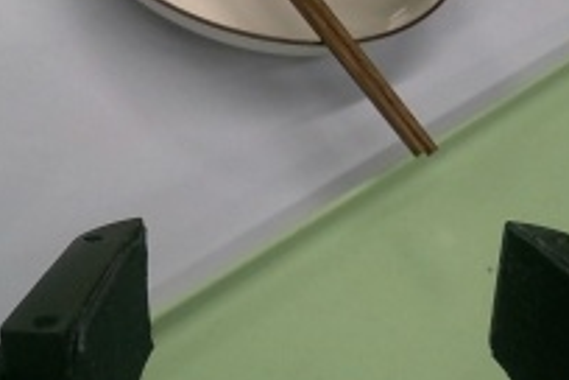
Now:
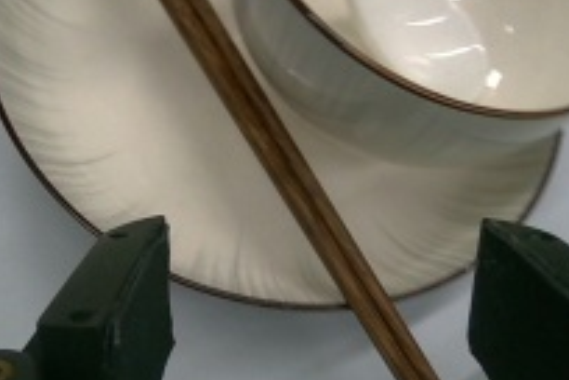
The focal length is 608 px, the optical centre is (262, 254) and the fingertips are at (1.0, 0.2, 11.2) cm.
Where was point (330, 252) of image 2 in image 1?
[306, 6]
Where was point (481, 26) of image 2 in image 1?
out of view
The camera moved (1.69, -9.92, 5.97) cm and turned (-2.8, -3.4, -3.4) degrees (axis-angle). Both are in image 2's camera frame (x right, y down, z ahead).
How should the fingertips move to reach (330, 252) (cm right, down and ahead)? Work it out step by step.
Same point in image 1: (306, 6)
Lens distortion: small
Without the rotation = (306, 6) rotated by (2.8, 3.4, 3.4) degrees = (360, -27)
Disparity in y = -27 − 252 = -279 px
Pixels from centre = -27 − 254 = -281 px
Depth = (focal length × move down − pixels from centre × move ahead) / disparity = (608 × (-9.92) − (-281) × 5.97) / (-279) = (-6031.36 − (-1677.57)) / (-279) = -4353.79 / (-279) = 15.6 cm
Right of the camera = (x − centre x) × depth / focal length = (330 − 262) × 15.6 / 608 = 1.7 cm
Down from the camera = (y − centre y) × depth / focal length = (252 − 254) × 15.6 / 608 = -0.1 cm
Offset = (right, down, depth) − fingertips = (1.7, -0.1, 15.6) − (1.0, 0.2, 11.2) = (0.7, -0.3, 4.4) cm
Would closing now pinch that exact spot? no
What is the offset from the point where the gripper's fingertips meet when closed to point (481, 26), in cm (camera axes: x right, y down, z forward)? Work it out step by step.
Same point in image 1: out of view, so can't triangulate
Depth ≈ 18.8 cm
Right of the camera = (x − centre x) × depth / focal length = (481 − 262) × 18.8 / 608 = 6.8 cm
Down from the camera = (y − centre y) × depth / focal length = (26 − 254) × 18.8 / 608 = -7.1 cm
Offset = (right, down, depth) − fingertips = (6.8, -7.1, 18.8) − (1.0, 0.2, 11.2) = (5.8, -7.3, 7.6) cm
Would closing now pinch that exact spot? no
